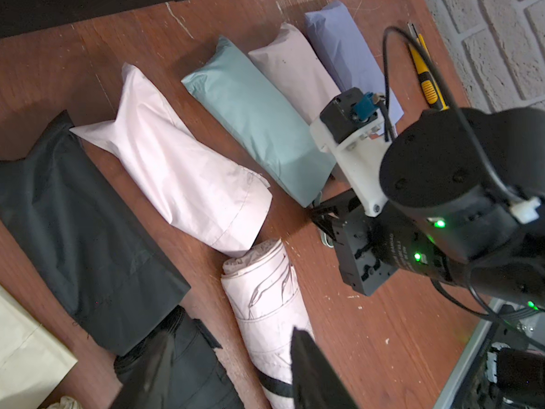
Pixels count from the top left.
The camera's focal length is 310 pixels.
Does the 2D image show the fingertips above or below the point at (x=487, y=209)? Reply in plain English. The fingertips appear below the point at (x=487, y=209) in the 2D image.
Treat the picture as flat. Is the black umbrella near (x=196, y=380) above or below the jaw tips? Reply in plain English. The black umbrella near (x=196, y=380) appears below the jaw tips in the picture.
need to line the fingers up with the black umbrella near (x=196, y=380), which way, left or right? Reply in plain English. Relative to my fingers, the black umbrella near (x=196, y=380) is on my left.
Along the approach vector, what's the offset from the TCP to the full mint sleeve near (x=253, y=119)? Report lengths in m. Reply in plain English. Moving straight along its axis, the tool tip reaches the level of the full mint sleeve near (x=253, y=119) after 0.225 metres.
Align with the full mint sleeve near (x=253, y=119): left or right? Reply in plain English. Compared with the jaws, the full mint sleeve near (x=253, y=119) is off to the right.
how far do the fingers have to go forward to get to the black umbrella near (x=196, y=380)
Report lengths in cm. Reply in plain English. The forward distance from the fingertips along the tool axis to the black umbrella near (x=196, y=380) is 7.4 centimetres.
